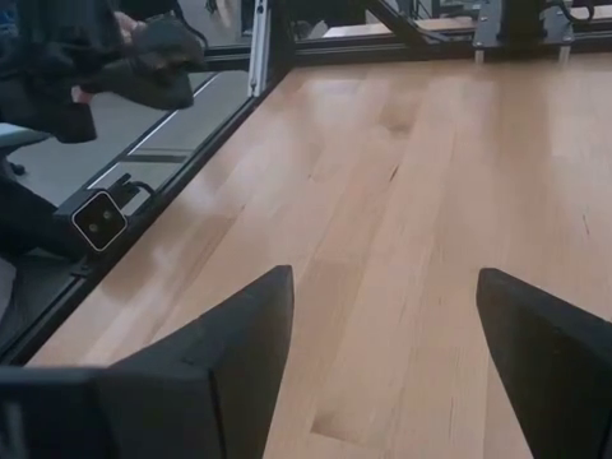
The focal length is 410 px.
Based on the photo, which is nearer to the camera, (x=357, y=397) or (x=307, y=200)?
(x=357, y=397)

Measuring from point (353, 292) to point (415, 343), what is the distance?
0.205 feet

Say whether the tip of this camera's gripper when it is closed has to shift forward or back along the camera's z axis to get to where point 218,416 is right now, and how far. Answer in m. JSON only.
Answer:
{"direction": "back", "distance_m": 0.048}

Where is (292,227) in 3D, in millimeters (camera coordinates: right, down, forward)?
(-11, -2, 383)

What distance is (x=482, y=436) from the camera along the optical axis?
0.213 metres

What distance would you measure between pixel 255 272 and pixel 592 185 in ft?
0.969

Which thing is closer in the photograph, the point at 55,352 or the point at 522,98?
the point at 55,352

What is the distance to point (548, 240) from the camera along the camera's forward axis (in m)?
0.300

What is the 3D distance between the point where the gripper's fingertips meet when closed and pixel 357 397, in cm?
16.3

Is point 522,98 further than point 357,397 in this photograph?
Yes

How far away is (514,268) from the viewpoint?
0.289 m

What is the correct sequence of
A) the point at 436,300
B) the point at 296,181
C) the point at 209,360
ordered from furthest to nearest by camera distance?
the point at 296,181 > the point at 436,300 > the point at 209,360

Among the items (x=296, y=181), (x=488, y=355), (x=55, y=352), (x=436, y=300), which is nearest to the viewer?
(x=488, y=355)

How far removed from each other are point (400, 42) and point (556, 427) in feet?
2.117

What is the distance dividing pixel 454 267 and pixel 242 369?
0.265 meters

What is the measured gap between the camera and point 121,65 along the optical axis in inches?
13.55

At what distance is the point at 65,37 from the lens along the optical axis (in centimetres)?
32.8

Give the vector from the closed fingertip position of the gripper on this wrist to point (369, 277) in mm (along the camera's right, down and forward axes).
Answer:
(28, 19, 208)

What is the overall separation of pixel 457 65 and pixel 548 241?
365 mm

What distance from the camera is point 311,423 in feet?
0.795

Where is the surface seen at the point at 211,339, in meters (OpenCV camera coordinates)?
(-0.015, 0.018, 0.069)

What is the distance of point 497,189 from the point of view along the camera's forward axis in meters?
0.357

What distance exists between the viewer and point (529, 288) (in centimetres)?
8.8

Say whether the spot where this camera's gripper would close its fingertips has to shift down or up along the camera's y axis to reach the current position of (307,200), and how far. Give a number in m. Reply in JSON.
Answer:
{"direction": "up", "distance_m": 0.046}

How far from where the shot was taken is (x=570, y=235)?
11.75 inches

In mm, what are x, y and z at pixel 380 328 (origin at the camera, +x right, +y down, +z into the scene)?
(51, 67, 280)

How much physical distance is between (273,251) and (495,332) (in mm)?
279
